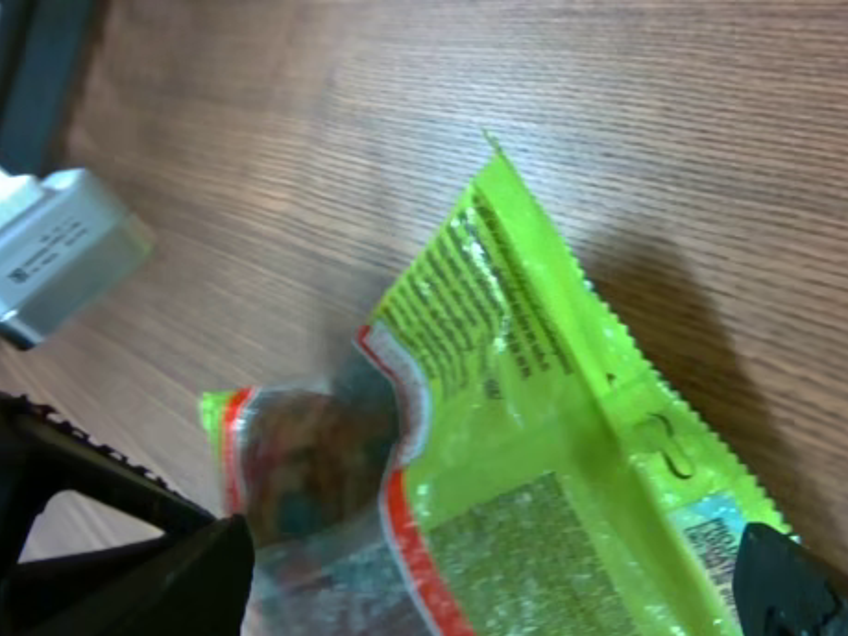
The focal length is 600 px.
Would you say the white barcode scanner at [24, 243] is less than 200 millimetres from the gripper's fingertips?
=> Yes
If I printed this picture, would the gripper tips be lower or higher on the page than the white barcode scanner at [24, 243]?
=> Lower
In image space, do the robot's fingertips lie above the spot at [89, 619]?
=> Yes
